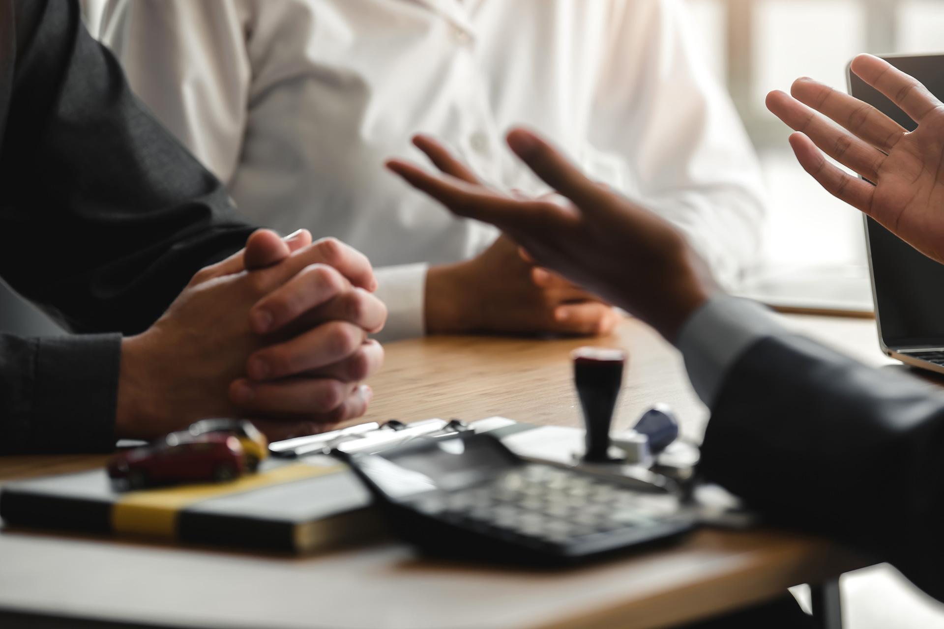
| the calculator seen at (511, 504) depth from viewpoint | 709 millimetres |
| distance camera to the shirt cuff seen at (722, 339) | 764 millimetres |
